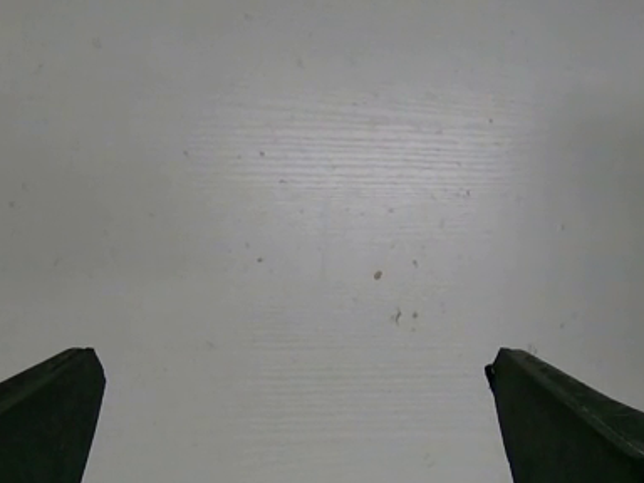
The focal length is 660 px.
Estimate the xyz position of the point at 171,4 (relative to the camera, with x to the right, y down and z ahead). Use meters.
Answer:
(-0.088, -0.139, 0.395)

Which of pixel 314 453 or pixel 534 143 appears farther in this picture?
pixel 534 143

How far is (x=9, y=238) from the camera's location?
353mm

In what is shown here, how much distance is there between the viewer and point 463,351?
394 mm

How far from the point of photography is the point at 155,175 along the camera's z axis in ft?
1.231

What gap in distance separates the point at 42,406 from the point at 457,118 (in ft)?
1.147

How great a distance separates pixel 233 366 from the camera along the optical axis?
1.197ft

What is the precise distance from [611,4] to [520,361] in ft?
1.339

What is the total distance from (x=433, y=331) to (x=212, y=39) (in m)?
0.217

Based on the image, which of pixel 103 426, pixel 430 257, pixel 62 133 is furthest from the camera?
pixel 430 257

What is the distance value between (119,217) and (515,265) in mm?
240

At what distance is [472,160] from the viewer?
418 millimetres

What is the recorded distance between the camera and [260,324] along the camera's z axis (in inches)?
14.64

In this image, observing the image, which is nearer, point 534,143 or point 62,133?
point 62,133

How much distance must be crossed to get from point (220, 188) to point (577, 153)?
234mm

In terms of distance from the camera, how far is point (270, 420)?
0.364 m

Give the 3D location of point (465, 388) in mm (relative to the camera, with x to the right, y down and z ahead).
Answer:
(86, 89, 390)

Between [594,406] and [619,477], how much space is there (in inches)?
0.70

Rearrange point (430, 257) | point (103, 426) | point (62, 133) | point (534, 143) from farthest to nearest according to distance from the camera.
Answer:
point (534, 143)
point (430, 257)
point (62, 133)
point (103, 426)

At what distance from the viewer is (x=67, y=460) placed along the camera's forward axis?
127 millimetres

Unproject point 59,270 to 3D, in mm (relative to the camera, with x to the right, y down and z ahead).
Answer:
(-142, 16, 355)

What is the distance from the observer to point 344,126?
0.404 m

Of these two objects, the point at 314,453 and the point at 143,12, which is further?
the point at 143,12
